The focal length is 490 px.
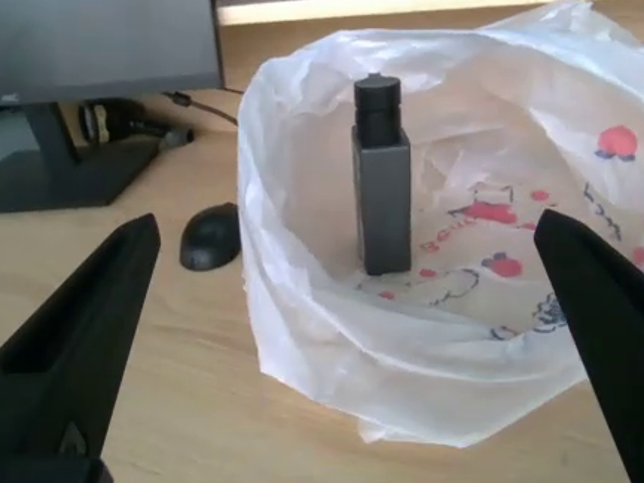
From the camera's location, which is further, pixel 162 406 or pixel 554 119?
pixel 554 119

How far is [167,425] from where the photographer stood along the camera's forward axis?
0.261m

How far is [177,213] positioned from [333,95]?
0.704 ft

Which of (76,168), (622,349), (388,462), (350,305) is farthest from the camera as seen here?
(76,168)

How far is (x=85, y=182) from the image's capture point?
579mm

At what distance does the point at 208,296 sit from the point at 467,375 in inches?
7.84

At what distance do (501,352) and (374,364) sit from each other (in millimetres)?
72

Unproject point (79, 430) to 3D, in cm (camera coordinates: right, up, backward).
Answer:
(-4.0, -3.1, -7.8)

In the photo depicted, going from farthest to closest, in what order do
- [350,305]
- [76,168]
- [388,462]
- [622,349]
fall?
1. [76,168]
2. [350,305]
3. [388,462]
4. [622,349]

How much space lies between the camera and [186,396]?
278mm

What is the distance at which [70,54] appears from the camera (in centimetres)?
53.2

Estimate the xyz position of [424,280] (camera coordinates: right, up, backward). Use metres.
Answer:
(0.075, -0.029, -0.361)

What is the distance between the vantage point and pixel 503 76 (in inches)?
14.53

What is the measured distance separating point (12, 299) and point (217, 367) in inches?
8.08

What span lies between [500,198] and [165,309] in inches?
12.12

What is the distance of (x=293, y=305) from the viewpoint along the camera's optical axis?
268 millimetres

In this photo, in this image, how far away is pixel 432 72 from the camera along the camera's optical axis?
0.375 meters

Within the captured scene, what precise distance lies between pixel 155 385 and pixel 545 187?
367 mm

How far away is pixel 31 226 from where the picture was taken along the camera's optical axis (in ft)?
1.655

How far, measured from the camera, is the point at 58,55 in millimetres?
534

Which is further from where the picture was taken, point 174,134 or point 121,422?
point 174,134

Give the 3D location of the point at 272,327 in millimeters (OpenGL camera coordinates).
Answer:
(-28, -48, -269)

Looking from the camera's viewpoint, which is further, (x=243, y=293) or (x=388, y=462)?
(x=243, y=293)
